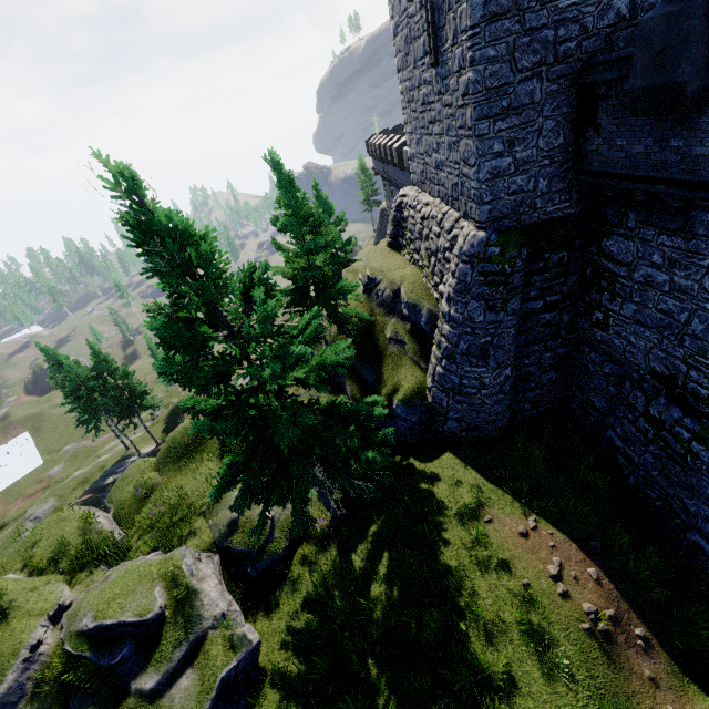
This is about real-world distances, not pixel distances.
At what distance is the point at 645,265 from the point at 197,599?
1628 cm

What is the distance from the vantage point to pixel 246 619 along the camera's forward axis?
11.6 m

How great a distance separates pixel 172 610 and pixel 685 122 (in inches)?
700

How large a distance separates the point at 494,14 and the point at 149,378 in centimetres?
7474

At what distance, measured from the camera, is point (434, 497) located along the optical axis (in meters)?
12.7

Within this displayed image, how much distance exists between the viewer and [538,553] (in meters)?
10.1

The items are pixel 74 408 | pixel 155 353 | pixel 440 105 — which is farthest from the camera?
pixel 155 353

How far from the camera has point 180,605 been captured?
10406 mm

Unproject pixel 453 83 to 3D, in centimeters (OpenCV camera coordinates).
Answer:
(307, -839, 1098)

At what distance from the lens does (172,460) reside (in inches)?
733

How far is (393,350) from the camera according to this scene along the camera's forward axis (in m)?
17.2

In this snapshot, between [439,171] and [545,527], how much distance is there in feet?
44.1

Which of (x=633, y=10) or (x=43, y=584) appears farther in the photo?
(x=43, y=584)

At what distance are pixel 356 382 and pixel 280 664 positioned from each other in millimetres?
10808

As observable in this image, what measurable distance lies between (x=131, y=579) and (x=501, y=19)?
18.9 meters

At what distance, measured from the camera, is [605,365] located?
41.1ft

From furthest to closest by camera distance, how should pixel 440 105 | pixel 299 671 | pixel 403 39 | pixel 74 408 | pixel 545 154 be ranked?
pixel 74 408
pixel 403 39
pixel 440 105
pixel 545 154
pixel 299 671

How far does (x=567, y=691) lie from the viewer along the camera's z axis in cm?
774

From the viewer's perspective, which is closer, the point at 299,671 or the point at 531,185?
the point at 299,671

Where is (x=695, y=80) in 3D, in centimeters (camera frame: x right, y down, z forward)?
(665, -535, 692)

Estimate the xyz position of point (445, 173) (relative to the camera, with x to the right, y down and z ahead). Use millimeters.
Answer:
(3549, -7033, 13766)

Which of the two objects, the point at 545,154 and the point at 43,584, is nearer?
the point at 545,154

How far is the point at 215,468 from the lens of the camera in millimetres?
17062
